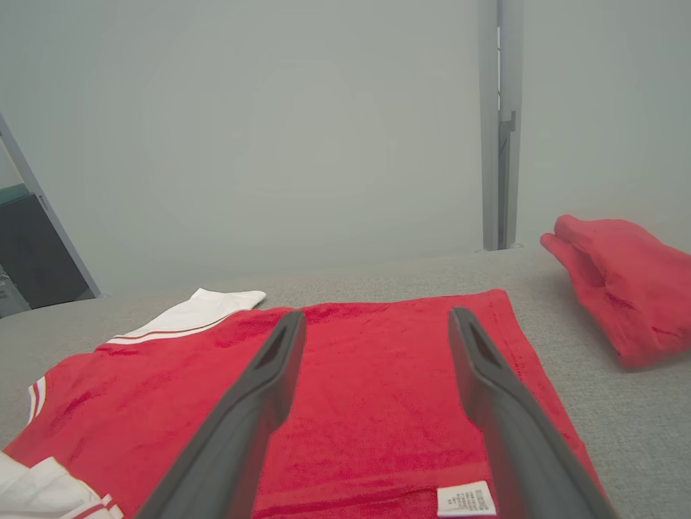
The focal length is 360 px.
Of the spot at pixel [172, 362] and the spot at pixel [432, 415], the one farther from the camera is the spot at pixel [172, 362].
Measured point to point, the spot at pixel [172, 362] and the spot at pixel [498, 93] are 64.2 centimetres apart.
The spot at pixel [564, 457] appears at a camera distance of 5.7 centimetres.
